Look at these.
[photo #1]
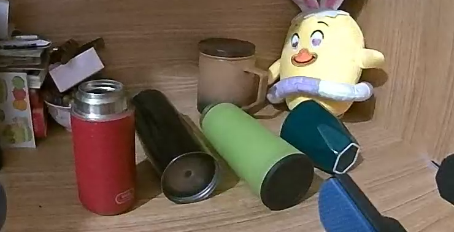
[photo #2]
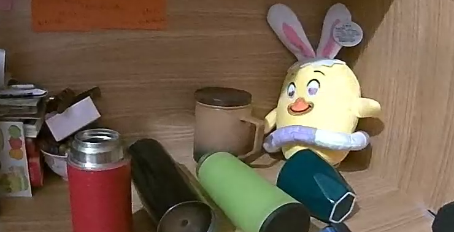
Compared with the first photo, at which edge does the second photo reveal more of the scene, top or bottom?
Top.
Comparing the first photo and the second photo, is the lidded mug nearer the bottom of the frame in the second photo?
Yes.
